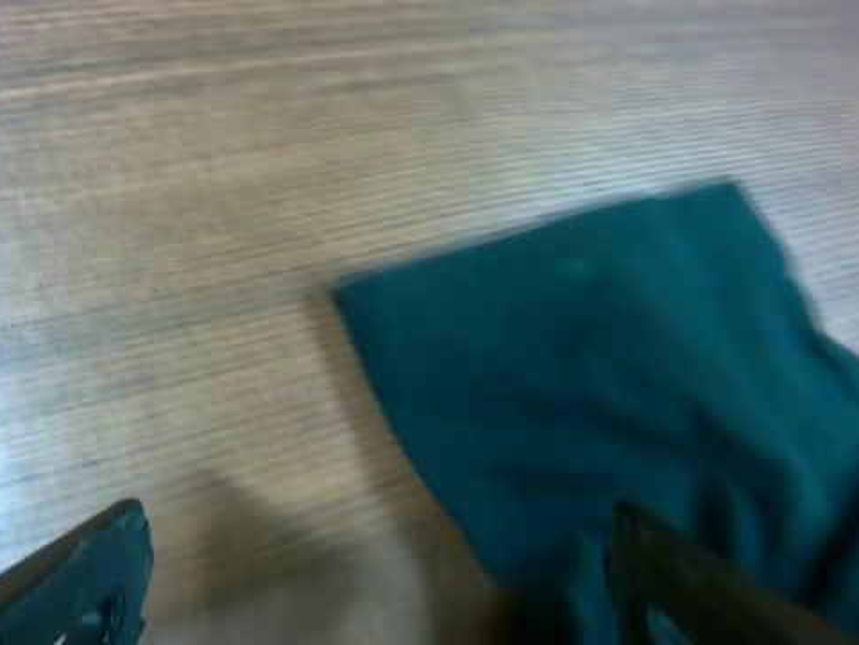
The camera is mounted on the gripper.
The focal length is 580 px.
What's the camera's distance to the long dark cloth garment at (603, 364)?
Around 14.9 centimetres.
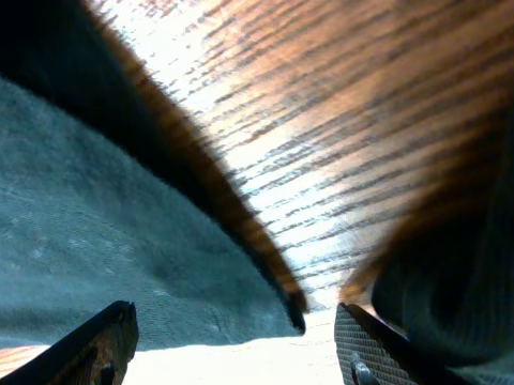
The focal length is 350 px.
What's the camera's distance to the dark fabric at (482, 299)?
Around 6.2 centimetres.
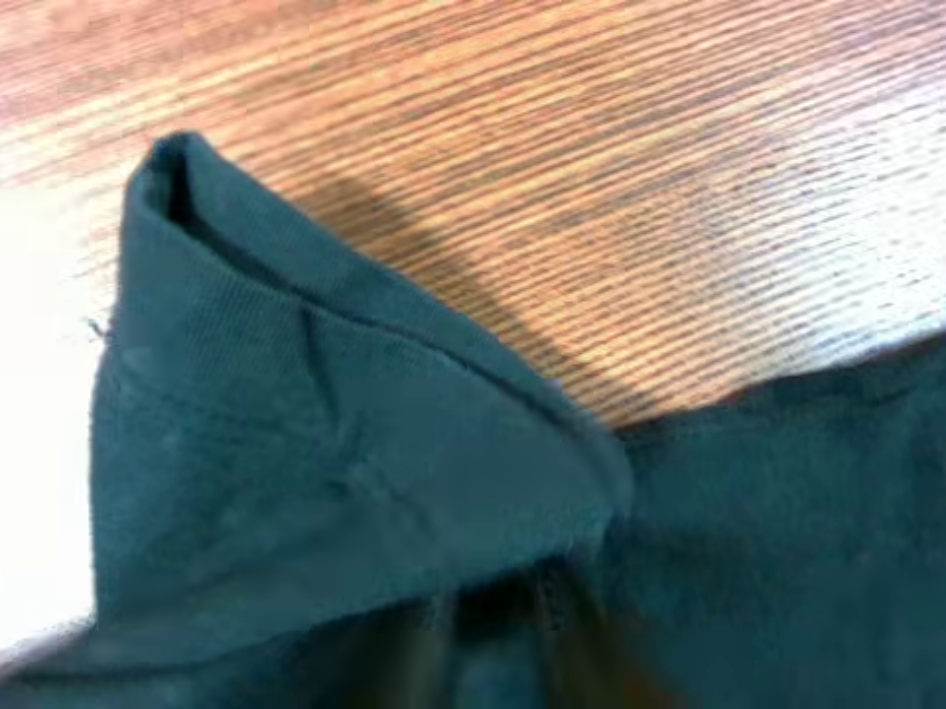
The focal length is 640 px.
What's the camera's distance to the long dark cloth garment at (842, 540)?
Around 11.4 centimetres.
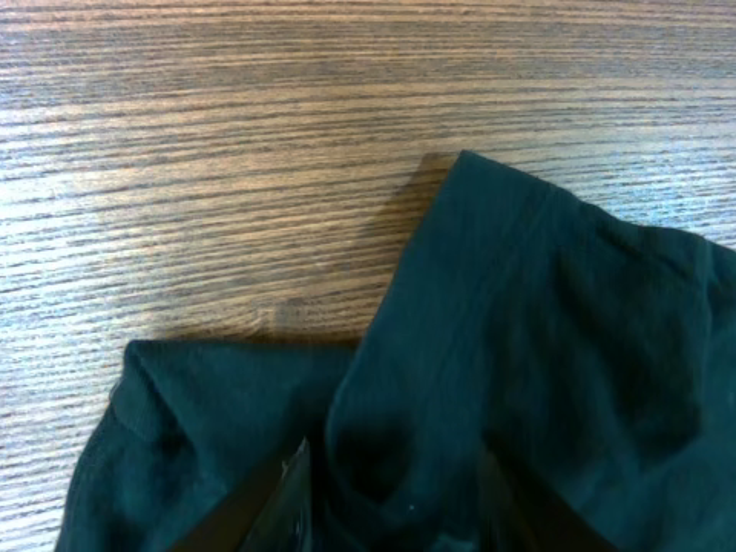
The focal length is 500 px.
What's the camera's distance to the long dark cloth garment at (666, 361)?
Around 13.1 centimetres.
